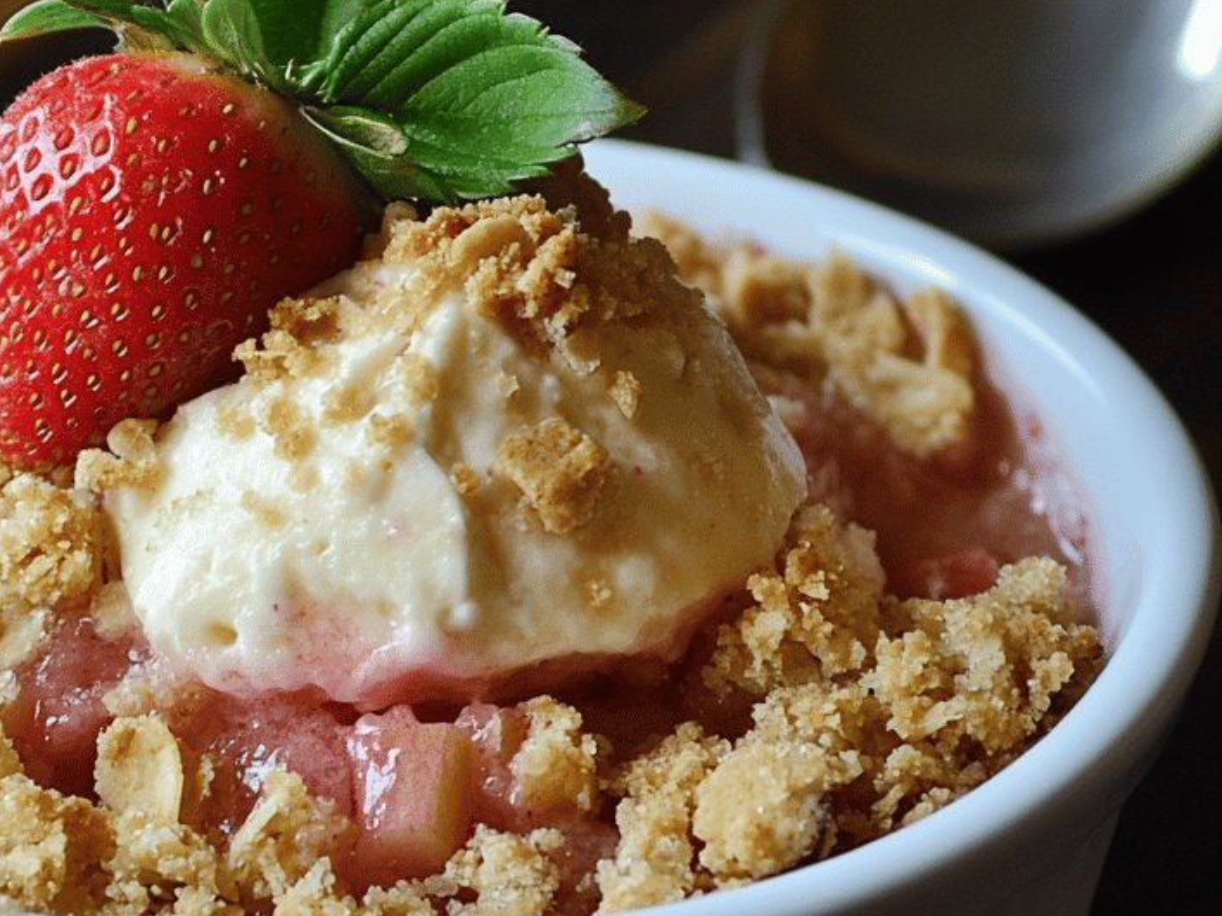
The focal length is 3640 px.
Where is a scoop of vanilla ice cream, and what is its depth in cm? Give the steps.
Pixel: (457, 474)
Endpoints: (123, 559), (754, 394)
Apparent size = sqrt((754 - 123)^2 + (559 - 394)^2) = 652 px
Physical size: about 4.6 cm
Depth = focal length * physical size / apparent size = 3640 * 4.6 / 652 = 25.7 cm
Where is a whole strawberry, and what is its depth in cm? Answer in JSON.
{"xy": [139, 241], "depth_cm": 26.1}
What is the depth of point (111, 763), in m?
0.254
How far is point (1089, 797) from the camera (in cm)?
25.0
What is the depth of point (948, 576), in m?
0.279
